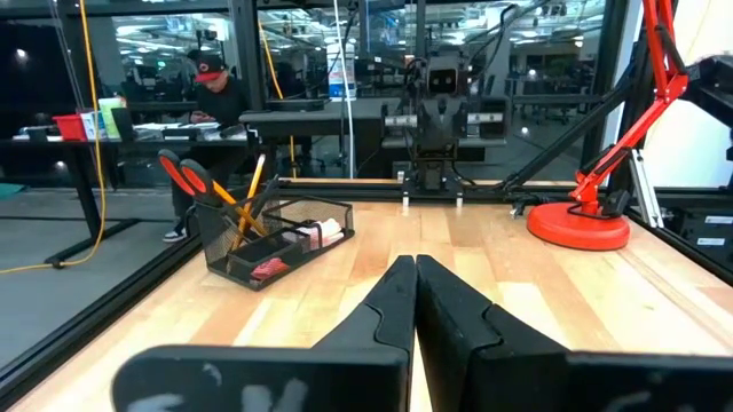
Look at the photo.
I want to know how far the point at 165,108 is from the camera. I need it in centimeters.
322.8 centimeters from the camera.
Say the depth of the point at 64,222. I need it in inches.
That's 113.5 inches.
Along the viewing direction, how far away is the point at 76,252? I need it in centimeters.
Roughly 237.9 centimeters from the viewpoint.
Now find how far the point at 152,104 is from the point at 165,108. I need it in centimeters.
My estimate is 12.8 centimeters.
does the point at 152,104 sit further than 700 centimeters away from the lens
Nope
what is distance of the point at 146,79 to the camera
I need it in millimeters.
The point at 146,79 sits about 3337 millimeters away.
